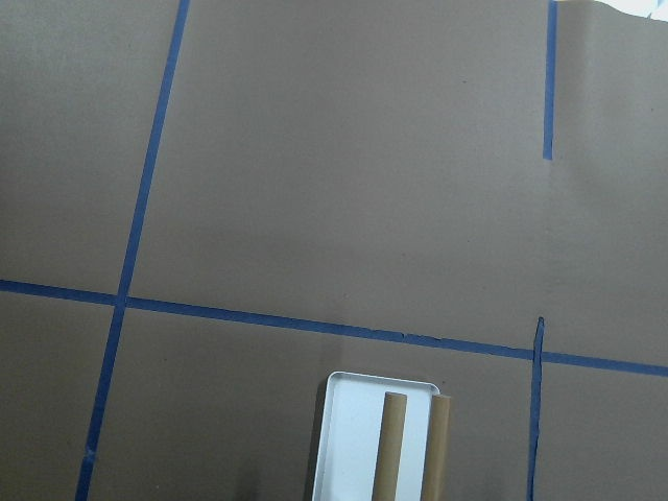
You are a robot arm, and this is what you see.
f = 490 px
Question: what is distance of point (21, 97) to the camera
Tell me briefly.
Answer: The estimated depth of point (21, 97) from the camera is 47.3 cm.

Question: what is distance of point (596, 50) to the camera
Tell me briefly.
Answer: The estimated depth of point (596, 50) from the camera is 54.6 cm.

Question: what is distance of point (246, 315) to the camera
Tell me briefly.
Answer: The estimated depth of point (246, 315) from the camera is 45.7 cm.

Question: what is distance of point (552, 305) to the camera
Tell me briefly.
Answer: The estimated depth of point (552, 305) from the camera is 48.8 cm.

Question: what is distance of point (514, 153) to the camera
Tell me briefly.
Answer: The estimated depth of point (514, 153) from the camera is 51.4 cm.

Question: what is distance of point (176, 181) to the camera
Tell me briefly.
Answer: The estimated depth of point (176, 181) from the camera is 47.4 cm.

